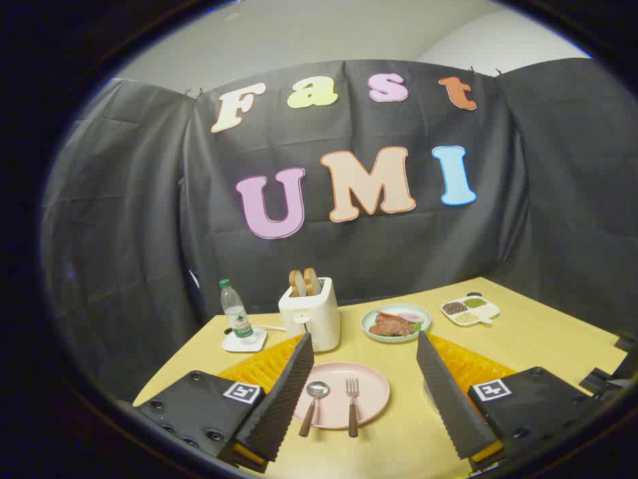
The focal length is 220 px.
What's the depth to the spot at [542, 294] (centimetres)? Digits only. 57
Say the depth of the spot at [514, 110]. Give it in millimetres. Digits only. 575
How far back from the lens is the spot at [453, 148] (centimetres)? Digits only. 76
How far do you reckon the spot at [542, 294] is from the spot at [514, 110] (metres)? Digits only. 1.06
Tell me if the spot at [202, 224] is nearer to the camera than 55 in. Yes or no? yes
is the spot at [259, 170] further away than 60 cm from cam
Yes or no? yes
